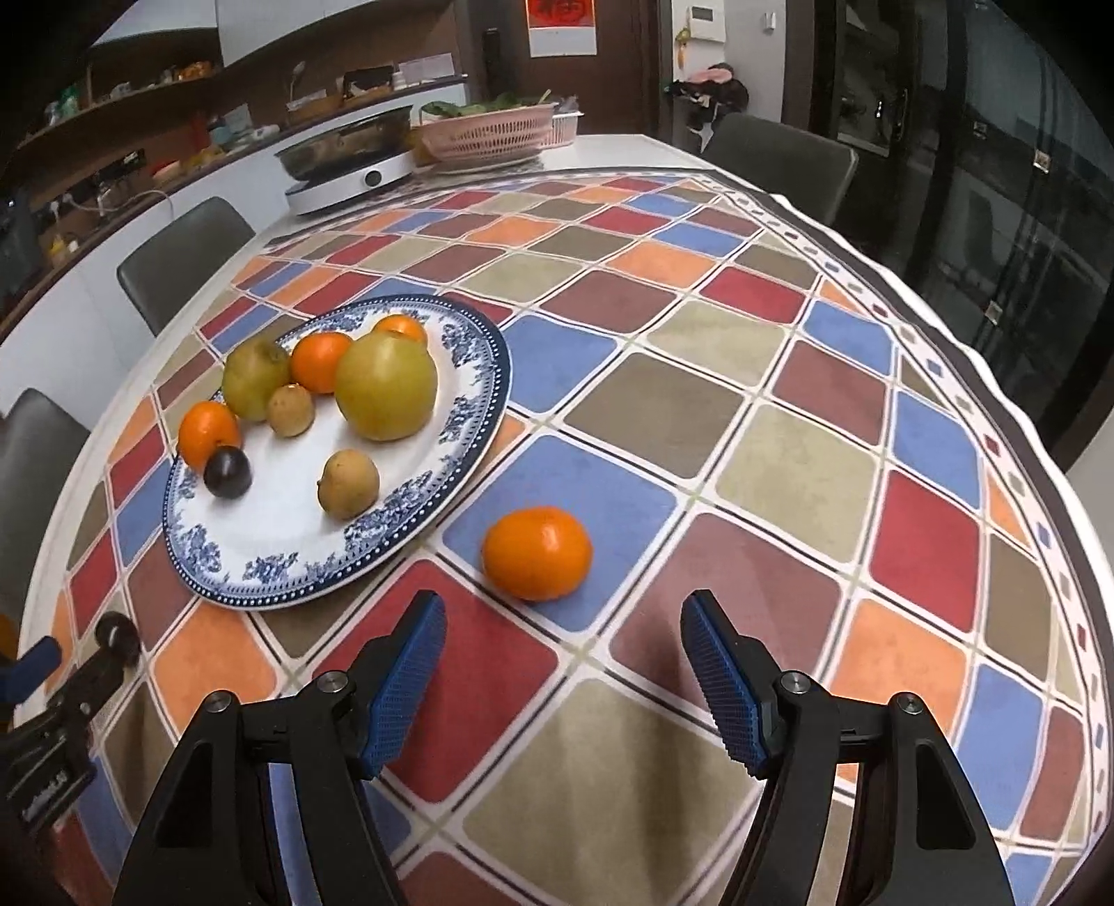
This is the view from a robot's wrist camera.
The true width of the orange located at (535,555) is 0.035 m.
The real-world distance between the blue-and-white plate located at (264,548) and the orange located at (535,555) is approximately 0.125 m.
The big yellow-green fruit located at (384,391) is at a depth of 0.165 m.
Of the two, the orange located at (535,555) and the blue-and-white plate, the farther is the blue-and-white plate.
